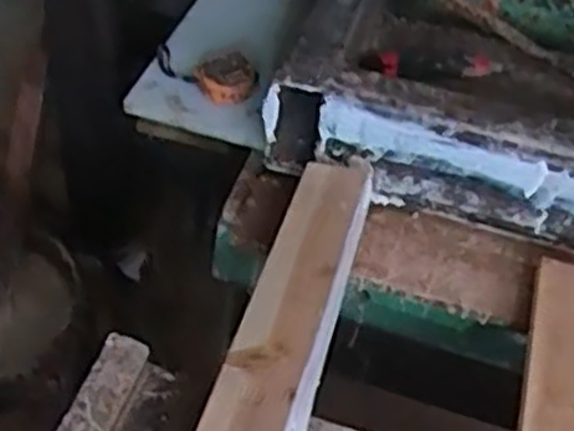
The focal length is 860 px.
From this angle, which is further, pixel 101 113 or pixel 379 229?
pixel 101 113

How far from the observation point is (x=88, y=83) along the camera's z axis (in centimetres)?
120.3

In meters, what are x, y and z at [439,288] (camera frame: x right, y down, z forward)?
(0.132, 0.063, 0.757)

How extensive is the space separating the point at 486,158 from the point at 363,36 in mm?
273

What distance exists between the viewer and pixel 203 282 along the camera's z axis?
152.6cm

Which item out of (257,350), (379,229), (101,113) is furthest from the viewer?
(101,113)

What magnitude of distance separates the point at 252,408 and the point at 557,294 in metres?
0.305

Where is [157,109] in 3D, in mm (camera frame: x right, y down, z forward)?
(-133, -108, 866)

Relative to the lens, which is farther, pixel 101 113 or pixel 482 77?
pixel 101 113

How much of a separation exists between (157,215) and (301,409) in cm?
93.8

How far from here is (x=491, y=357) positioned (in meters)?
0.841

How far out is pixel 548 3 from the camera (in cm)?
95.3

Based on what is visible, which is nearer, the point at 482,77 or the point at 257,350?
the point at 257,350

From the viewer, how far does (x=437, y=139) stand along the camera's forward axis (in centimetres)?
73.7

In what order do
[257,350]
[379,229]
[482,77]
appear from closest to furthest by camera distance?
[257,350]
[379,229]
[482,77]

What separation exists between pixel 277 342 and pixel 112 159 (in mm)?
825

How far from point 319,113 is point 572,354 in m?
0.284

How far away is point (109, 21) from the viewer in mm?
1105

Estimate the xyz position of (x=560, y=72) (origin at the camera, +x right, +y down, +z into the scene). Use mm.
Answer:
(293, -154, 928)

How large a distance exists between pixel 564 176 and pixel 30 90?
775mm

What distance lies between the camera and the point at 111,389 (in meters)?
0.607

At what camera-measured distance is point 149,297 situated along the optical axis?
1.527m

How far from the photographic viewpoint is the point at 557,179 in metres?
0.737
